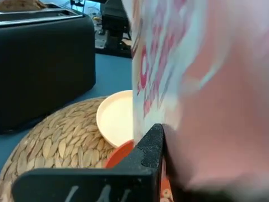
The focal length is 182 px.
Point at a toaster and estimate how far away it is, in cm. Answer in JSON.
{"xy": [28, 62], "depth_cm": 28.5}
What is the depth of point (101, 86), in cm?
47.9
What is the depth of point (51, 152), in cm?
29.3
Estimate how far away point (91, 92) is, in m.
0.451
